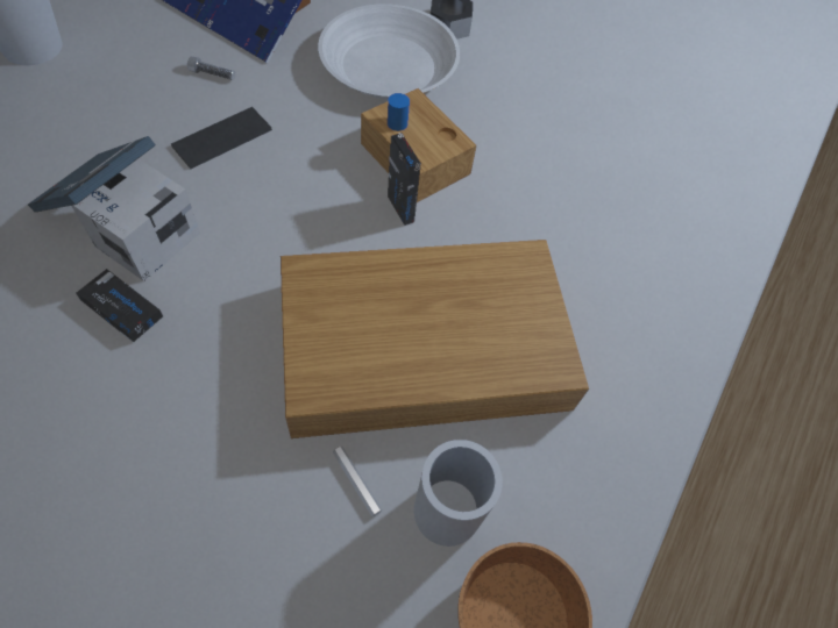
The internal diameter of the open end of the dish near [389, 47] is 11.4 centimeters.
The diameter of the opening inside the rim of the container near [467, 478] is 3.3 centimeters.
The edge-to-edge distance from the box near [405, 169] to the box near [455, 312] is 4.5 centimeters.
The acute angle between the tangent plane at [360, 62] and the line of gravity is 90 degrees.
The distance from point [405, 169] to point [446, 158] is 5.2 centimeters.
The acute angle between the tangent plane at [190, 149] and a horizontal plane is 0 degrees.
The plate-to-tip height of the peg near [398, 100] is 2.2 centimeters.
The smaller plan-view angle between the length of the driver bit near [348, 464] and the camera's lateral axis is 56 degrees.
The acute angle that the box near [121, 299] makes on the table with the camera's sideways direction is 36 degrees.
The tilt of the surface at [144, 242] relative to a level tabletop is 90 degrees.
